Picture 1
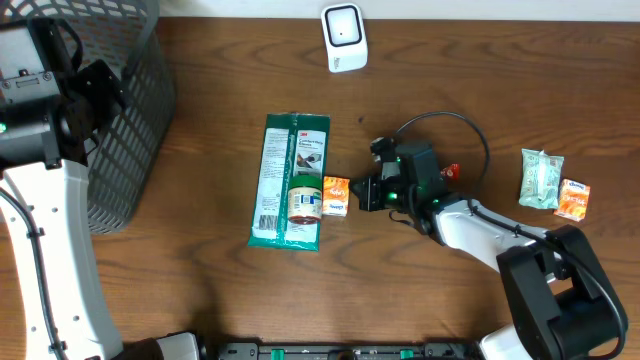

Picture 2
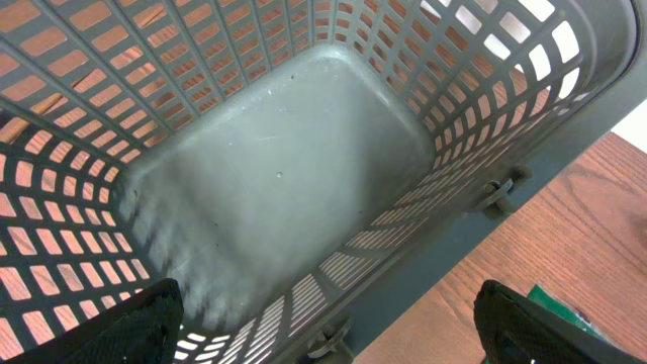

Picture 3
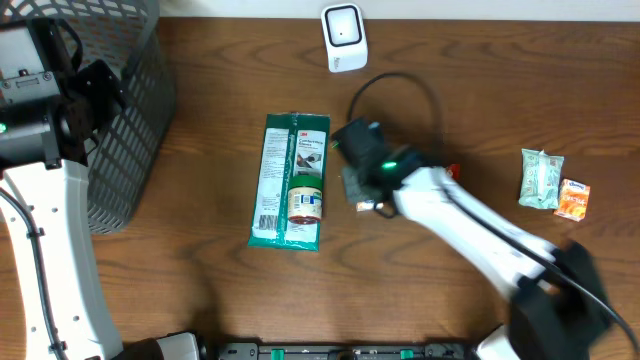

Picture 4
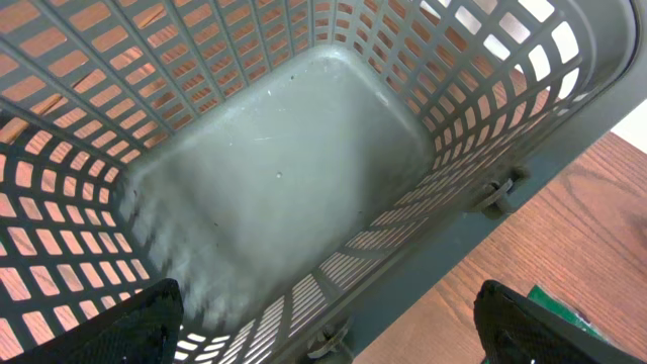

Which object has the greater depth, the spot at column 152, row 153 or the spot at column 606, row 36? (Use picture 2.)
The spot at column 152, row 153 is further away.
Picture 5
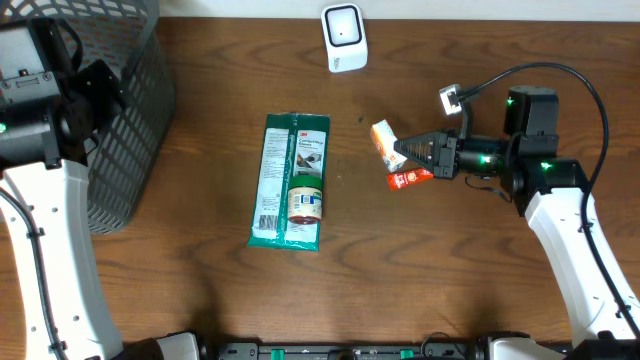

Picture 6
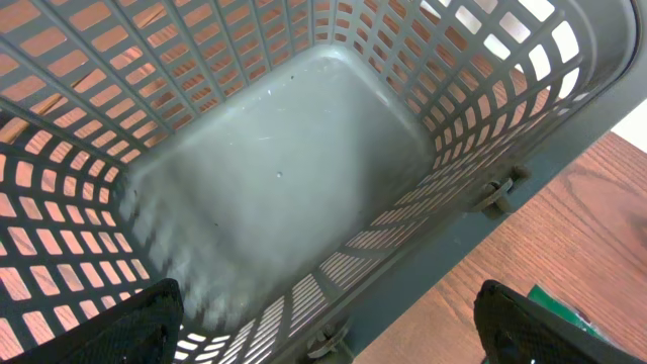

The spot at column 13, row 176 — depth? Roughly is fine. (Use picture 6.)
Depth: 26cm.
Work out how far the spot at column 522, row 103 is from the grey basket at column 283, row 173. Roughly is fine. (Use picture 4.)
26cm
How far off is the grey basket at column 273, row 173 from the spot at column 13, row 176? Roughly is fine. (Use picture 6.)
approx 23cm
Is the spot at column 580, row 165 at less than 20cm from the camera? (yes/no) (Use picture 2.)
no
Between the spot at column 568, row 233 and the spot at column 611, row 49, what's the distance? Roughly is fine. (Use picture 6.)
roughly 31cm
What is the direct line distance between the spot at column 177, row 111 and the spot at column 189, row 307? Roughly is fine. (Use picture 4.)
I get 22cm.
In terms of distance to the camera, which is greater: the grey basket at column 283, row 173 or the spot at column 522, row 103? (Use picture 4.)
I think the grey basket at column 283, row 173.
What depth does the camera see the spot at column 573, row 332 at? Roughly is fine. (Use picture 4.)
It's roughly 6cm from the lens.
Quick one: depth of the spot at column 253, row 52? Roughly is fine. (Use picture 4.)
The spot at column 253, row 52 sits about 37cm away.
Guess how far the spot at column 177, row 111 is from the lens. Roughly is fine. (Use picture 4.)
I'd say 38cm.
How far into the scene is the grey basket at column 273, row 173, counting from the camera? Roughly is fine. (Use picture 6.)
Depth: 40cm.
